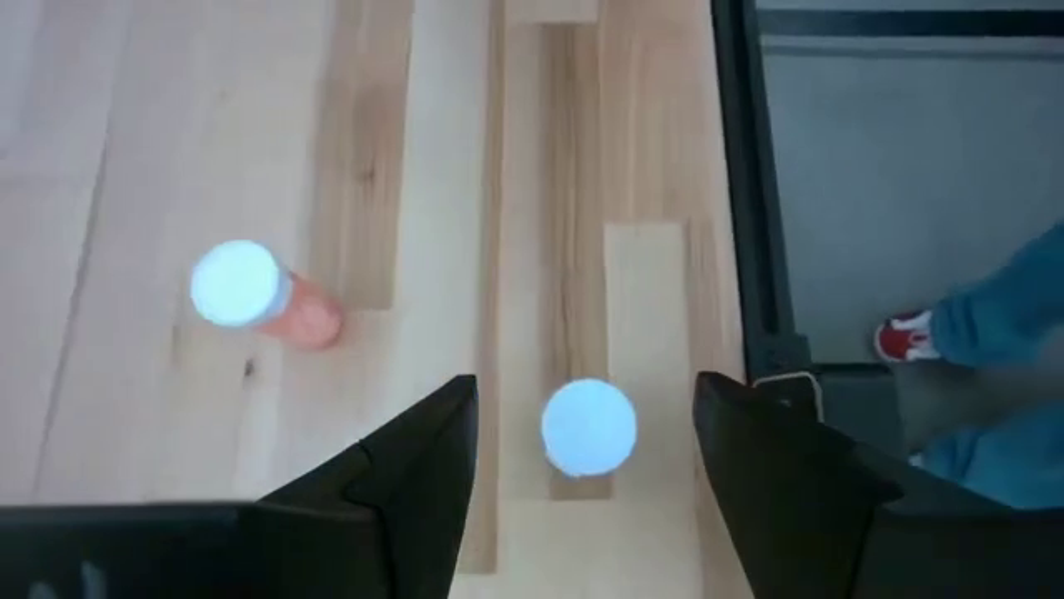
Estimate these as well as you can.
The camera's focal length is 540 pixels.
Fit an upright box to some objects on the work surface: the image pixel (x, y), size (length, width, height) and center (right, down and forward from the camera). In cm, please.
bottle with white cap: [240, 283], [2.6, 2.6, 6.2], [-8.8, 0.3, 19.1] cm

